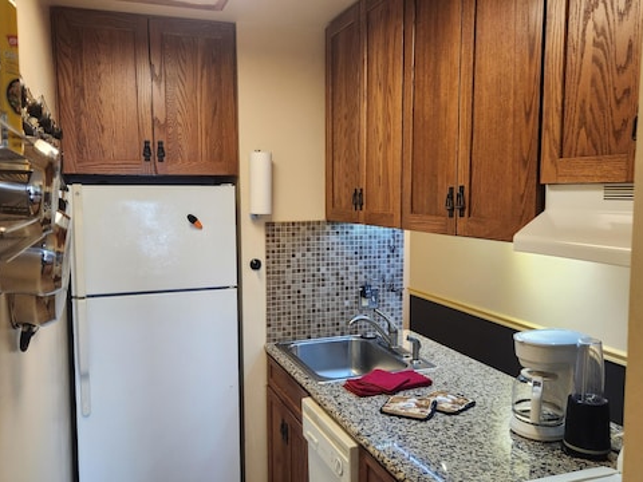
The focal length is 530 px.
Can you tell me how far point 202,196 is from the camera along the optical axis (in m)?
2.48

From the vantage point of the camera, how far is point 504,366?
307 centimetres

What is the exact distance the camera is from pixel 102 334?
2359 mm

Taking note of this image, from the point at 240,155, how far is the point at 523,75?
1496 millimetres

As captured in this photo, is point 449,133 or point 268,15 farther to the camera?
point 268,15

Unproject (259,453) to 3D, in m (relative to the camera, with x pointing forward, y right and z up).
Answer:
(2.76, -0.33, -1.12)

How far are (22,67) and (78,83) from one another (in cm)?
86

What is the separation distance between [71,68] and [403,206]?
63.1 inches

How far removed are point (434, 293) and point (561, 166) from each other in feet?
8.34

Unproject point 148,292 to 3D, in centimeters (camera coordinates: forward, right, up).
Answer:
(242, -81, -24)

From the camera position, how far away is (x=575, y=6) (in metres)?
1.31

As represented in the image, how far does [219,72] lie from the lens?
8.41 ft

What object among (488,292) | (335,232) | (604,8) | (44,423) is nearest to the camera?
(604,8)

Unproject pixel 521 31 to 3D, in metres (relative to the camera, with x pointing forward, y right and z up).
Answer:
(1.48, 0.55, 0.58)

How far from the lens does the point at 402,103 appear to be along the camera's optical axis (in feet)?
6.85

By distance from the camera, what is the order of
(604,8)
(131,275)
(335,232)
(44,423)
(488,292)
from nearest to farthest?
(604,8), (44,423), (131,275), (335,232), (488,292)

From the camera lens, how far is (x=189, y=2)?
2.29 meters

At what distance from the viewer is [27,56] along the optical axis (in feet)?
5.39

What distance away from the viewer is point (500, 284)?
10.8 ft

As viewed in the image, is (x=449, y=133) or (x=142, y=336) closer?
(x=449, y=133)

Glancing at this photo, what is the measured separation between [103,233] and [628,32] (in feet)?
6.72

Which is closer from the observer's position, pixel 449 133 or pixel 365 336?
pixel 449 133

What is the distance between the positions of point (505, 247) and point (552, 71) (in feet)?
6.72
